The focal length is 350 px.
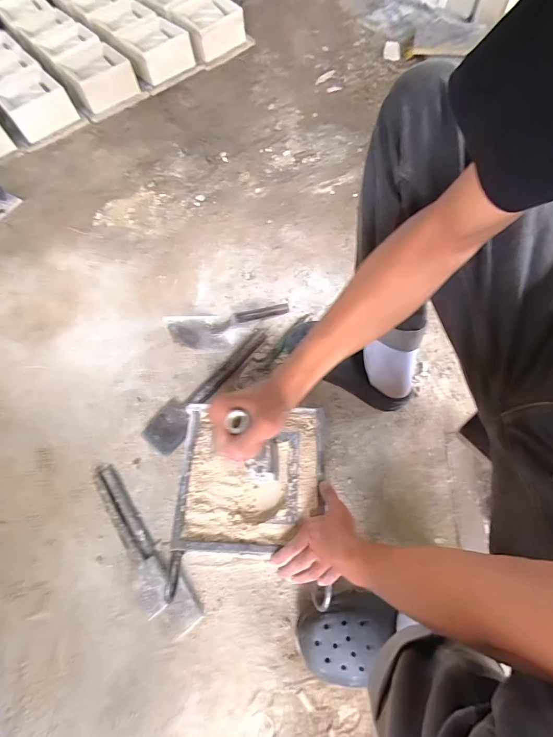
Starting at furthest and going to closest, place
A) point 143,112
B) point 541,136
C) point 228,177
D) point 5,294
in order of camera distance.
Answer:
1. point 143,112
2. point 228,177
3. point 5,294
4. point 541,136

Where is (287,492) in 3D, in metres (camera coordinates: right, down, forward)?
(0.017, 0.195, 0.546)

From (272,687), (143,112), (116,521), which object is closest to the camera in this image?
(272,687)

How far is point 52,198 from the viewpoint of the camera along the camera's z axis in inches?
42.37

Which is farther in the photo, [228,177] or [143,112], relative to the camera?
[143,112]

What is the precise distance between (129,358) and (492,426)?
72.0 cm

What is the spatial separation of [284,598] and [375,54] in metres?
1.951

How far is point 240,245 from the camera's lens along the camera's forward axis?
94.2 centimetres

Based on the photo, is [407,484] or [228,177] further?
[228,177]

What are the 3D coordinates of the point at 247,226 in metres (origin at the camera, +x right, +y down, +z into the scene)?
(-0.083, -0.400, 0.976)

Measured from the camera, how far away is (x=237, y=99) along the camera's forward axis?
1.250 meters

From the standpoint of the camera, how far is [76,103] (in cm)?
121.2

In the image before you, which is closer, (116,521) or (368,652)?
(368,652)

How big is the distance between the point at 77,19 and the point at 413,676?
6.905ft

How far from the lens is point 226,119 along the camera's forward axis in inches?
47.00

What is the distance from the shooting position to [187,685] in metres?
0.549

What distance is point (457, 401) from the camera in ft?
2.350

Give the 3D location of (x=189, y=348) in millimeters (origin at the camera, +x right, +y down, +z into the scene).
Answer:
(-187, -43, 743)

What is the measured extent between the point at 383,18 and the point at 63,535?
2291 millimetres

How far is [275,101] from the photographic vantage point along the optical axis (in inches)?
50.80

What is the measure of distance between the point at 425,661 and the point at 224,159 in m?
1.290

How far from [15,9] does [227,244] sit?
1.458 metres

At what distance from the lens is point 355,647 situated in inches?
19.79
